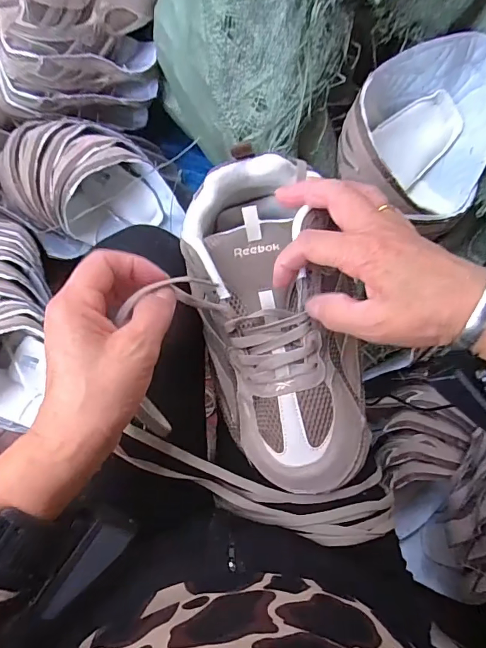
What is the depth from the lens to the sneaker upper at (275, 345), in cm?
34.3
